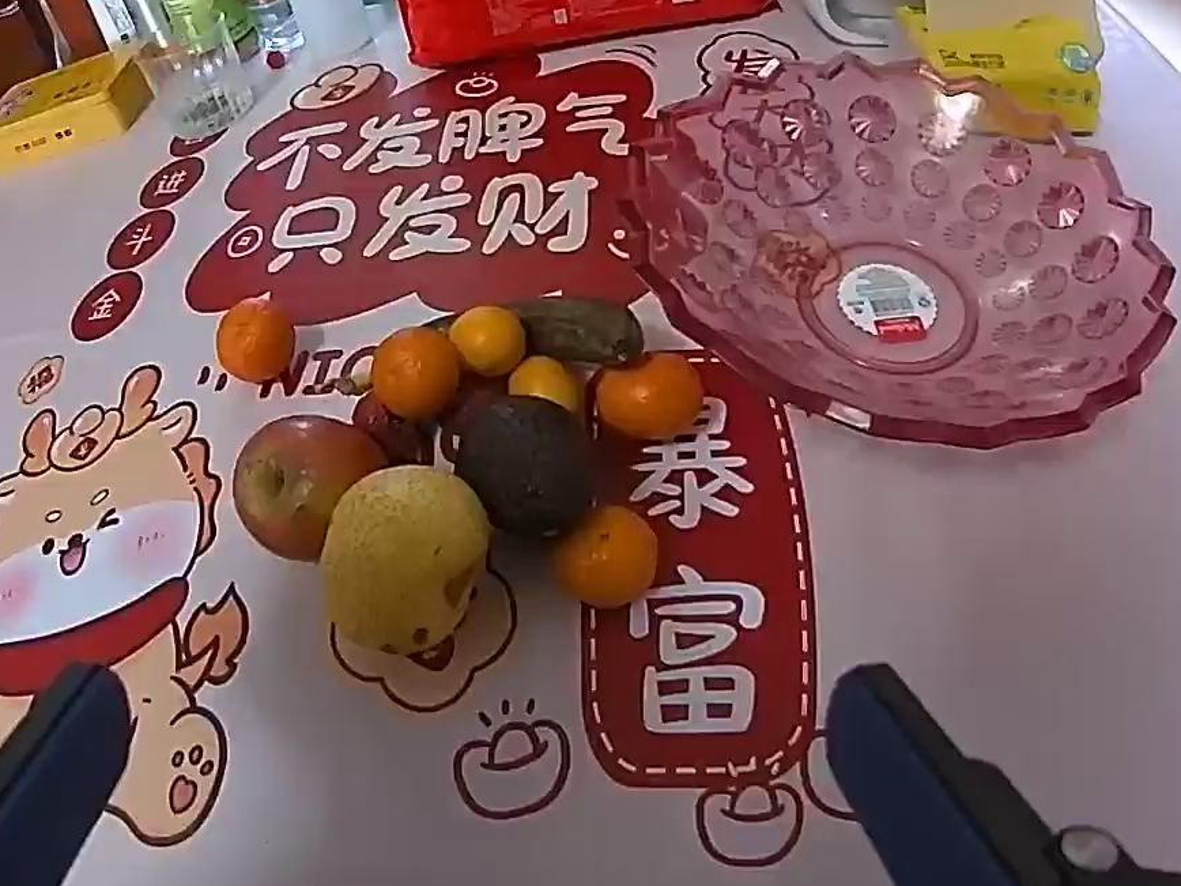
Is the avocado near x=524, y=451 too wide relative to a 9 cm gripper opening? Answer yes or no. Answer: No
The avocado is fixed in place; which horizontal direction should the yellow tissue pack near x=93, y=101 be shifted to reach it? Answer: right
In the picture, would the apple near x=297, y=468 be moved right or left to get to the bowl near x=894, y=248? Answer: right
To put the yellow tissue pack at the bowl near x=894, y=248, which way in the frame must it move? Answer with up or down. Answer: down
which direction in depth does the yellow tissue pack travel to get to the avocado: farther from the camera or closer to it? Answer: closer
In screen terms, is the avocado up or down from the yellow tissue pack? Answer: down
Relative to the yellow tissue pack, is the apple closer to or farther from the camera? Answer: closer
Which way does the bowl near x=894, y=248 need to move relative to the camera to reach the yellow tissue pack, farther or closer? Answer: farther
